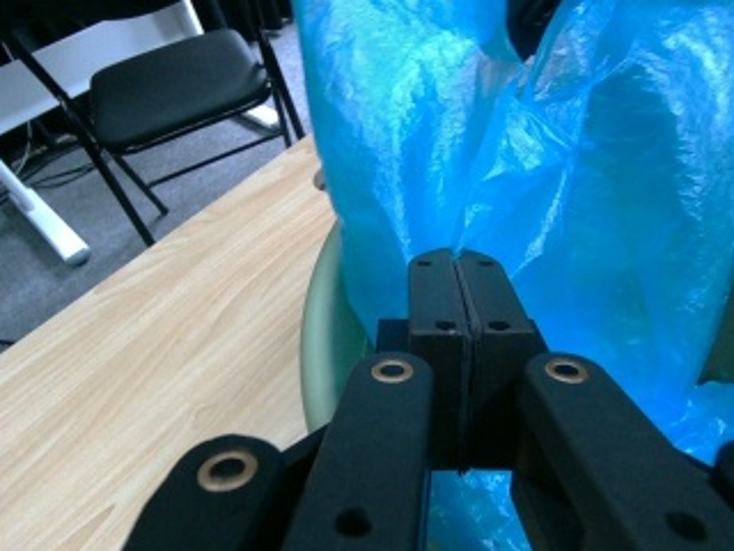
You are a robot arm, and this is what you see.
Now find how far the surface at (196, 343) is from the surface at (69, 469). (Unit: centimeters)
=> roughly 11.4 cm
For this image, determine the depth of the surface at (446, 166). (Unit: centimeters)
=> roughly 15.2 cm
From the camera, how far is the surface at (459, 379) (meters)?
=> roughly 0.081 m
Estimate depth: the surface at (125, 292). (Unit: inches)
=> roughly 17.8 in
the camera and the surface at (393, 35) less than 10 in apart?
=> yes
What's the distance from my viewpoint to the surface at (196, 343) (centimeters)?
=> roughly 39.8 cm
